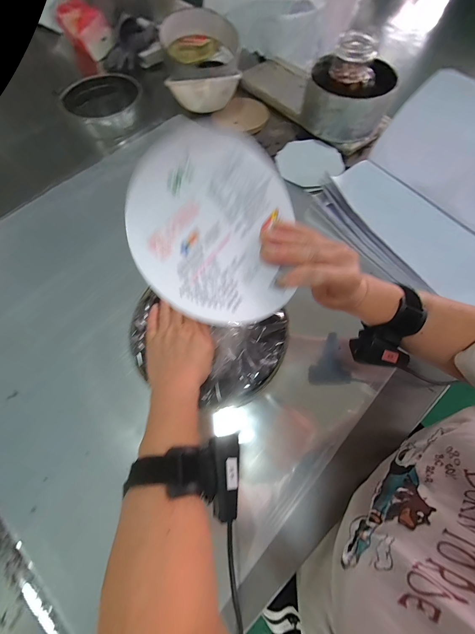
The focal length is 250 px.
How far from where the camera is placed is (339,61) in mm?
499

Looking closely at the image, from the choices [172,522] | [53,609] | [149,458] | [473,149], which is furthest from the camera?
[473,149]

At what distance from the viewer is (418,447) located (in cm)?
23.6

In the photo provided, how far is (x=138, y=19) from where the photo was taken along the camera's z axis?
712 mm

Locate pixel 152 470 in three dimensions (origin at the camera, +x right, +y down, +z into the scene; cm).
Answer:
(-6.8, 12.3, 19.8)

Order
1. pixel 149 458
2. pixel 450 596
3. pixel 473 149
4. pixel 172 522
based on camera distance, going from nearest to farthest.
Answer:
pixel 450 596 < pixel 172 522 < pixel 149 458 < pixel 473 149

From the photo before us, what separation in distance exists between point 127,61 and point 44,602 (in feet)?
3.77

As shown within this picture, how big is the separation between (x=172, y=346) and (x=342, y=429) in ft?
1.10

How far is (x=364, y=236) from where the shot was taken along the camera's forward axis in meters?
0.45

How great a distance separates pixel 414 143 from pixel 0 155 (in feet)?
3.10

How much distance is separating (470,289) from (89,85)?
102.0 centimetres

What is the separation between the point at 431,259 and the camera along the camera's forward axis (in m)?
0.52

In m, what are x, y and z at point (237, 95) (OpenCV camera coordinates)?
(-0.001, -0.607, 0.681)

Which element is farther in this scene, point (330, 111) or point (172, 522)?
point (330, 111)

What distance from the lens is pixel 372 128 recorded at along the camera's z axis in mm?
536

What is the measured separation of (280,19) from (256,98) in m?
0.21

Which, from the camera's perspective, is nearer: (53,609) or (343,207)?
(53,609)

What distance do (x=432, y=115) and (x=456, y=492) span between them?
562 millimetres

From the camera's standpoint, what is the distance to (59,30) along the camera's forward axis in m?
0.79

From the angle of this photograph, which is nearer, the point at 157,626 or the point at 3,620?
the point at 157,626

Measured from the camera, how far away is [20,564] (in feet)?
0.98

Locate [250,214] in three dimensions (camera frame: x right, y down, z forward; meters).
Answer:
(0.012, -0.096, 0.232)

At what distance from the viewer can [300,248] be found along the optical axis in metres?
0.23
